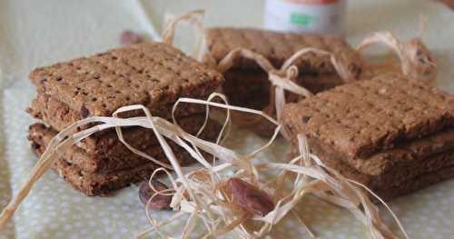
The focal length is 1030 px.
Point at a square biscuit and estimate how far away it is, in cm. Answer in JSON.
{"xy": [125, 79], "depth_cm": 41.4}
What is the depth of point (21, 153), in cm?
43.4
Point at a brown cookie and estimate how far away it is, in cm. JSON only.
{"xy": [115, 148], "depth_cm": 40.2}
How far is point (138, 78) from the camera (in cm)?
41.5
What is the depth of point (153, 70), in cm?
42.3
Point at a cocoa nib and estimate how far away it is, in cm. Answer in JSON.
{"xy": [250, 197], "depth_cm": 38.2}
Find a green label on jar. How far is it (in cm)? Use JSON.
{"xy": [302, 19], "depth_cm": 52.9}
